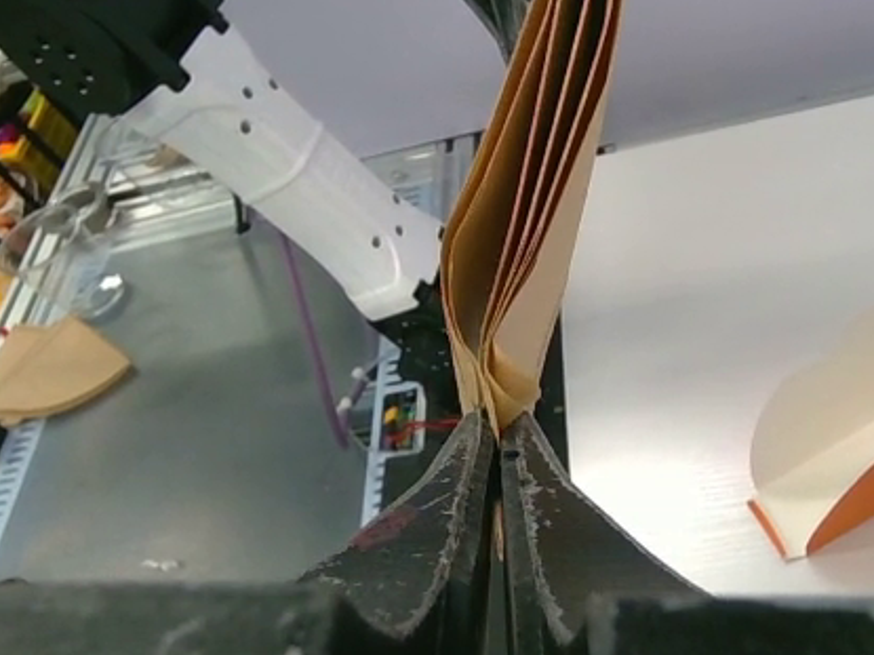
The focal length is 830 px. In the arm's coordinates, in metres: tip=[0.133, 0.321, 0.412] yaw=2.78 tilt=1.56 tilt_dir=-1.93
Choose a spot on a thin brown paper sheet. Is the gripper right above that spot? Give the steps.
Thin brown paper sheet: pixel (512, 226)
Where the gripper would land: (499, 428)
Error right in the image: about 0.013 m
Error up in the image: about 0.011 m
Image right, in the arm's axes = (cos(yaw), sin(yaw)) = (cos(2.78), sin(2.78)) = (-0.935, 0.354)
Image up, in the arm's axes = (-sin(yaw), cos(yaw)) = (-0.354, -0.935)
Move = error right * image right + error up * image up = 0.013 * (-0.935, 0.354) + 0.011 * (-0.354, -0.935) = (-0.016, -0.006) m
Target = tip + move = (0.133, 0.321) + (-0.016, -0.006) = (0.117, 0.315) m
Length of the move = sqrt((-0.016)^2 + (-0.006)^2) = 0.017 m
Lined up (within 0.02 m)? 0.017 < 0.02, so yes
